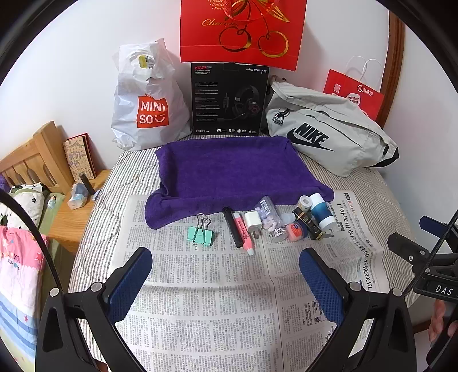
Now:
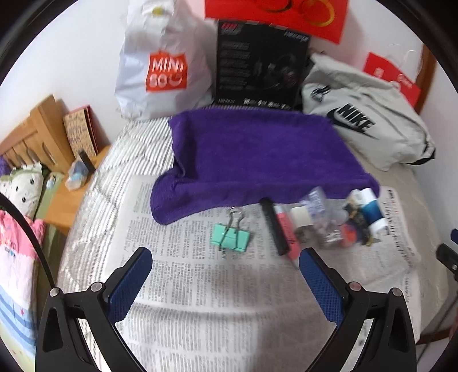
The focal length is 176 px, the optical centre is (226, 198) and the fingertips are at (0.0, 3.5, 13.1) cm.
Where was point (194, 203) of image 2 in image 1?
[175, 214]
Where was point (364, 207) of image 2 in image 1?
[312, 209]
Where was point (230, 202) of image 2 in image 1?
[201, 211]
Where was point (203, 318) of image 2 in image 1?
[181, 291]
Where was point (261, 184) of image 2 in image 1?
[223, 197]
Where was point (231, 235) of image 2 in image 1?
[200, 233]
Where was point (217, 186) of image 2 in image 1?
[192, 200]
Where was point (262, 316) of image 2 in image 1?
[223, 289]
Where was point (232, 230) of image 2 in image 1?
[201, 230]
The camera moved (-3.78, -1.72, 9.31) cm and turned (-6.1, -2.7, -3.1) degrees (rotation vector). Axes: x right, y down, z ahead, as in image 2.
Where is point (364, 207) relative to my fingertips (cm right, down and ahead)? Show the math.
Match in image 1: (312, 209)
Lens distortion: too large to triangulate
Depth by eye ≈ 22.4 cm
Right of the camera ≈ 22.7 cm
Down from the camera ≈ 1.5 cm
Offset = (right, down, depth) − fingertips = (22.7, 1.5, 22.4) − (0.0, 3.5, 13.1) = (22.7, -2.0, 9.3) cm
Would closing now pinch that exact spot? no
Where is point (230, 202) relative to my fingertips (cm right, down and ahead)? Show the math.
Match in image 1: (201, 211)
Lens distortion: small
Corrected for the turn = (201, 211) rotated by (6.1, 2.7, 3.1) degrees = (209, 191)
Disparity in x = 209 − 230 = -21 px
Pixels from centre = 209 − 226 = -17 px
Depth = (focal length × move right − pixels from centre × move ahead) ÷ disparity = (176 × (-3.78) − (-17) × 9.31) ÷ (-21) = (-665.28 − (-158.27)) ÷ (-21) = -507.01 ÷ (-21) = 24.1 cm
Right of the camera = (x − centre x) × depth ÷ focal length = (230 − 226) × 24.1 ÷ 176 = 0.5 cm
Down from the camera = (y − centre y) × depth ÷ focal length = (202 − 198) × 24.1 ÷ 176 = 0.5 cm
Offset = (right, down, depth) − fingertips = (0.5, 0.5, 24.1) − (0.0, 3.5, 13.1) = (0.5, -3.0, 11.0) cm
Would closing now pinch that exact spot? no
